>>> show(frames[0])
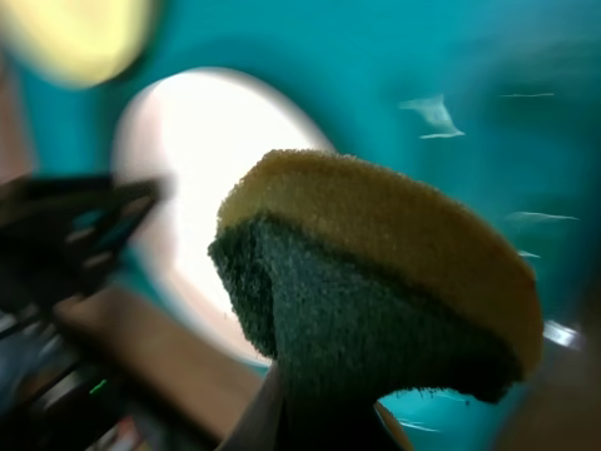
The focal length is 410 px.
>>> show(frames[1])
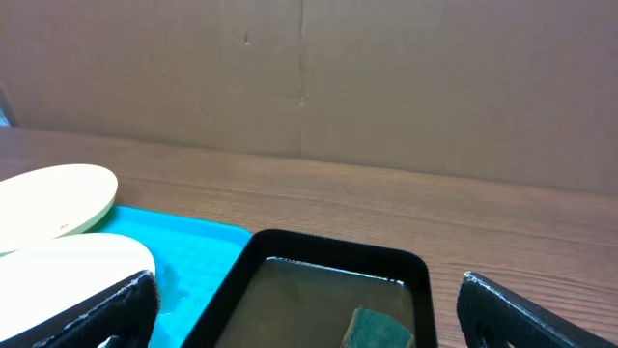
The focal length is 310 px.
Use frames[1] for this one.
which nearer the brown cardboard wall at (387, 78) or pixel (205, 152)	brown cardboard wall at (387, 78)
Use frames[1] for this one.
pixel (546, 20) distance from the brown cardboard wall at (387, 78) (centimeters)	24
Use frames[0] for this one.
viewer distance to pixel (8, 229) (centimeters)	22
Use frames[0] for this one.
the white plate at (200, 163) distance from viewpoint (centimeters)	26
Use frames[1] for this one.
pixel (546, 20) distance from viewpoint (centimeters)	45
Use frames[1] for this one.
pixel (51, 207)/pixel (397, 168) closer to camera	pixel (51, 207)
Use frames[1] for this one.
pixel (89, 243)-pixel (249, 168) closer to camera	pixel (89, 243)
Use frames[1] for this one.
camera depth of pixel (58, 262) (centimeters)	34
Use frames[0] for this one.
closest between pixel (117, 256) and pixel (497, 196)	pixel (497, 196)
